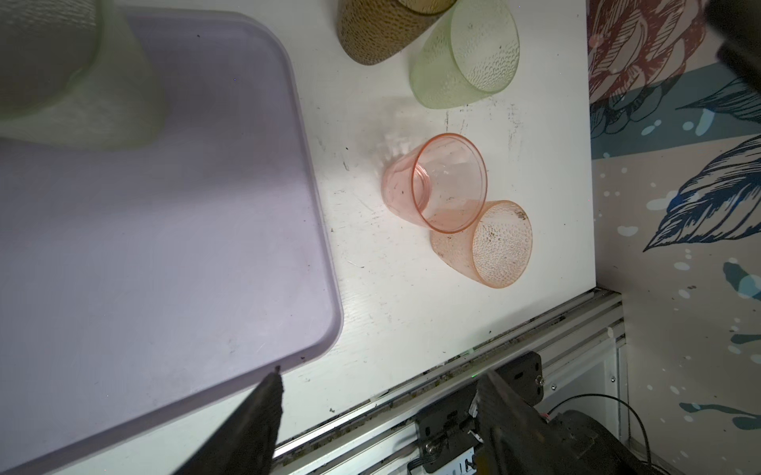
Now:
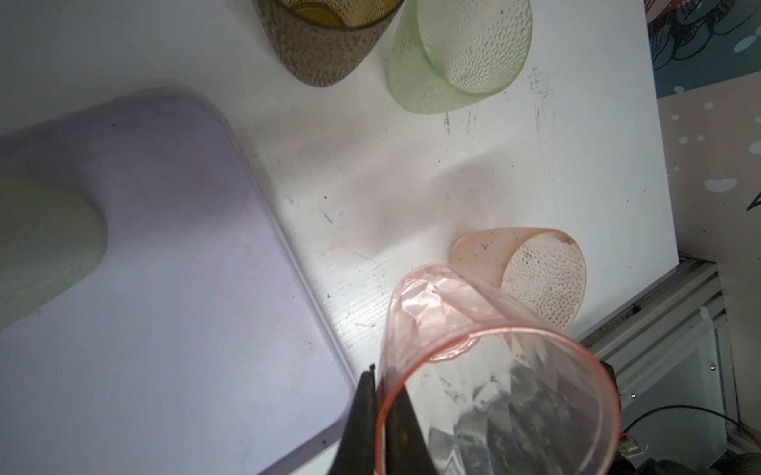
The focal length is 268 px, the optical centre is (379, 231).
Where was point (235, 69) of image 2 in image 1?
[301, 28]
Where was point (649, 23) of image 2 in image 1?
[591, 103]
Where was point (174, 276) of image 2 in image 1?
[212, 172]
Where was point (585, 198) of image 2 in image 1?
[535, 213]
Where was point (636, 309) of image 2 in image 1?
[562, 318]
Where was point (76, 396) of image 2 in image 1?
[94, 254]
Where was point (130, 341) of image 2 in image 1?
[158, 217]
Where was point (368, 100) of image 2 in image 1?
[393, 86]
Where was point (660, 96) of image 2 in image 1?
[594, 158]
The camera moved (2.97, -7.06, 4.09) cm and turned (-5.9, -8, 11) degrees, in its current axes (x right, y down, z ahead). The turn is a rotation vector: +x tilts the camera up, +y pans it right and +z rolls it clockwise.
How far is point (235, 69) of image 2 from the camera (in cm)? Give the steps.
In image 1: (301, 28)
Lens distortion: small, but non-square pixels can throw off triangulation
Depth: about 17.9 cm
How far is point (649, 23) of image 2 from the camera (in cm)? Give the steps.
In image 1: (591, 103)
Lens distortion: small, but non-square pixels can throw off triangulation
Depth: about 32.5 cm
